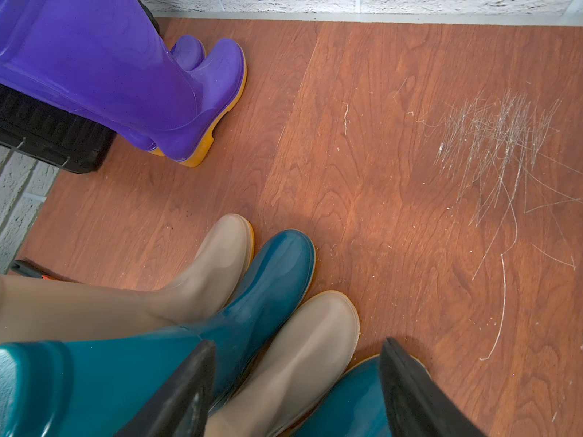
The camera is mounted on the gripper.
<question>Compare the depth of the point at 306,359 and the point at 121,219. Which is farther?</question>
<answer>The point at 121,219</answer>
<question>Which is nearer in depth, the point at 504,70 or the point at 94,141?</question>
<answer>The point at 504,70</answer>
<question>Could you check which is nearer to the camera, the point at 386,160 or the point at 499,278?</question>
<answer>The point at 499,278</answer>
